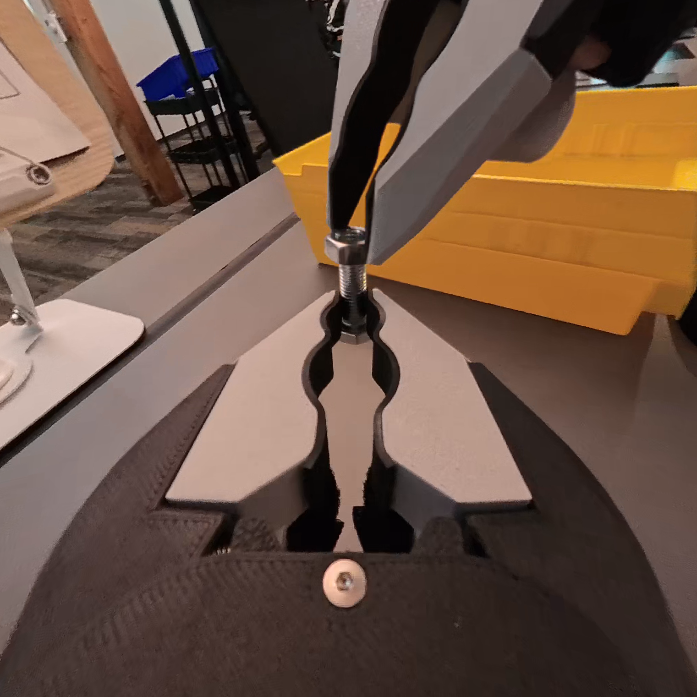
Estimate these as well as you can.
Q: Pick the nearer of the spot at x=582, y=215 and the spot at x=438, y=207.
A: spot at x=438, y=207
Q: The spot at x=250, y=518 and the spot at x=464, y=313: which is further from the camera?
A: spot at x=464, y=313
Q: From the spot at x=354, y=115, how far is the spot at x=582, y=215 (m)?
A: 0.153
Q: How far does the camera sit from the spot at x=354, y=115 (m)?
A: 0.107
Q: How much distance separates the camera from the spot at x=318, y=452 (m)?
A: 0.074
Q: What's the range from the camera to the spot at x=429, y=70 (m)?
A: 0.084
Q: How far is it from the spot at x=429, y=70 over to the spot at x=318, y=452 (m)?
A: 0.091
